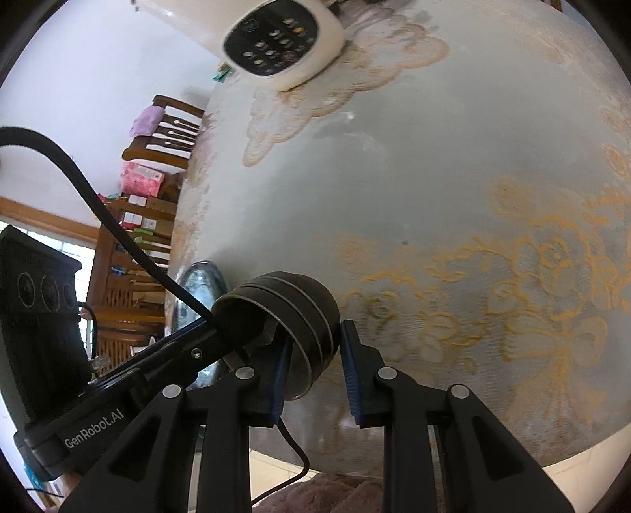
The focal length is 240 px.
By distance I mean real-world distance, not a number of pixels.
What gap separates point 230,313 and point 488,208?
6.12 inches

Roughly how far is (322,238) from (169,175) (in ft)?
5.971

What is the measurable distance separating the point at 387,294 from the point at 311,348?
69 millimetres

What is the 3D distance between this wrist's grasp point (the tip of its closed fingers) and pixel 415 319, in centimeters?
5.7

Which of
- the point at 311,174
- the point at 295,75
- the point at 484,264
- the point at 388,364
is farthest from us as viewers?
the point at 295,75

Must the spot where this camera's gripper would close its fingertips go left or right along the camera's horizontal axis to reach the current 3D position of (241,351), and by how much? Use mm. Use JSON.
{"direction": "left", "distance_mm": 38}

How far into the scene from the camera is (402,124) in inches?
6.36

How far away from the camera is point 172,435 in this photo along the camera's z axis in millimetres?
45

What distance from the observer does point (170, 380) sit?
76 millimetres

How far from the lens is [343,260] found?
171mm

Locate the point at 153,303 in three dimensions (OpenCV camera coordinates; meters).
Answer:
(-1.269, 0.301, 1.570)

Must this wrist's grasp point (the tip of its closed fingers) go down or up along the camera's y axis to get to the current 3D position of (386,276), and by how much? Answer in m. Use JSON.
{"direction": "up", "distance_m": 0.029}

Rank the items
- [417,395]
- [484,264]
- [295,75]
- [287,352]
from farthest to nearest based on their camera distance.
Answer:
[295,75], [484,264], [287,352], [417,395]

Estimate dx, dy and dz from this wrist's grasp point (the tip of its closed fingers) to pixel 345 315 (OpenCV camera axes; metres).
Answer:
(0.019, -0.003, 0.031)

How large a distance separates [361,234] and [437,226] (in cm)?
5.4

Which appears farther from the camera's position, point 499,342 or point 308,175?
point 308,175

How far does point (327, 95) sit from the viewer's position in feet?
0.749

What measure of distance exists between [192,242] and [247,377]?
333 millimetres

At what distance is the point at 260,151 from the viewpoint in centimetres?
28.0

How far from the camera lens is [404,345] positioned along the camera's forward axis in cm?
13.1

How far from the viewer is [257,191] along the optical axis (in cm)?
26.1

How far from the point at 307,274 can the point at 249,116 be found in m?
0.316

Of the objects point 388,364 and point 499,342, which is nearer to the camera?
point 499,342

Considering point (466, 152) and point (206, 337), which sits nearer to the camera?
point (206, 337)

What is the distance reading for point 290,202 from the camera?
0.220m

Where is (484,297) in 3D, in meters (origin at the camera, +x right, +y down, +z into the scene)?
(0.092, 0.018, 0.108)

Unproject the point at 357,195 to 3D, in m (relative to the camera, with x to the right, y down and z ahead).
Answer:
(0.031, -0.052, 0.175)
